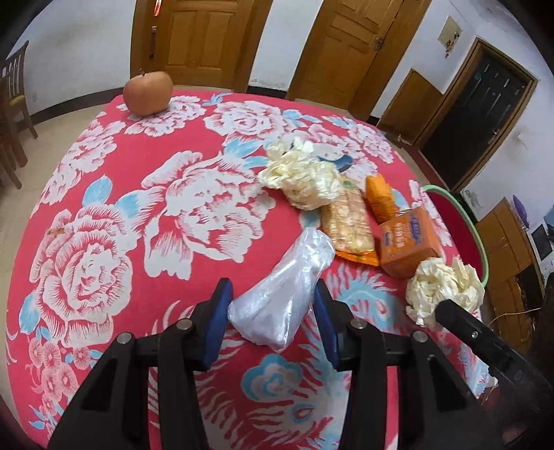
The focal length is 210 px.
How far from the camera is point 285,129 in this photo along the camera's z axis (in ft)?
0.905

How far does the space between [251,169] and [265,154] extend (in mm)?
35

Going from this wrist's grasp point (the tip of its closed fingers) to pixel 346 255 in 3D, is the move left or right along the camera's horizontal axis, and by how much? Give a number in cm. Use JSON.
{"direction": "right", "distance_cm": 5.8}

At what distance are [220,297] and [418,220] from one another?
16.0 cm

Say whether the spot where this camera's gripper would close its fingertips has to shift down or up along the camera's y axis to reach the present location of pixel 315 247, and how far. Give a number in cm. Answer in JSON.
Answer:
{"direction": "up", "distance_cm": 2.4}

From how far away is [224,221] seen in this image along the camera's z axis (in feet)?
0.538

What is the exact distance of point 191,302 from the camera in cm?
12.2

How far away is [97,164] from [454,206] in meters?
0.649

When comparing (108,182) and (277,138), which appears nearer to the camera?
(108,182)

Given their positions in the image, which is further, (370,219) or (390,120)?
(390,120)

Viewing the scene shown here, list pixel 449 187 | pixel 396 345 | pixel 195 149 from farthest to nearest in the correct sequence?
1. pixel 449 187
2. pixel 195 149
3. pixel 396 345

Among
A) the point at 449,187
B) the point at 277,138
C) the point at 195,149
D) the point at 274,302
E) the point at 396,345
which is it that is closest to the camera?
the point at 396,345

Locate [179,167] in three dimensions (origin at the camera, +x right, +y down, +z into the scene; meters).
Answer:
(-0.091, -0.059, 0.184)

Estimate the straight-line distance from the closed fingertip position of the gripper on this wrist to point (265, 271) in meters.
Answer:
0.021

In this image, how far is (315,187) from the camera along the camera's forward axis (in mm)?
165

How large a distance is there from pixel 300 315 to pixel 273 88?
188.7 centimetres

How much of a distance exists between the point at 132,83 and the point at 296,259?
0.924 ft

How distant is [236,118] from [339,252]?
0.737ft

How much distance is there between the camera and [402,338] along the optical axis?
67 millimetres

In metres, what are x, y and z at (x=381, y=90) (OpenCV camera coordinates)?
(1.087, -1.405, 1.625)

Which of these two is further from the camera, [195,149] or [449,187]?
[449,187]

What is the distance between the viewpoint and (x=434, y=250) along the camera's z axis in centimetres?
13.1

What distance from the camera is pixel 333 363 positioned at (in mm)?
67

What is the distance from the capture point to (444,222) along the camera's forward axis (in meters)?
0.402

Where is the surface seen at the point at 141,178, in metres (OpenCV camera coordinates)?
(-0.122, -0.047, 0.165)

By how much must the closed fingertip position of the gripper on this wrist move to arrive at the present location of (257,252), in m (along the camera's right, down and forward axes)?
(-0.012, -0.018, 0.026)

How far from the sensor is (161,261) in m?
0.131
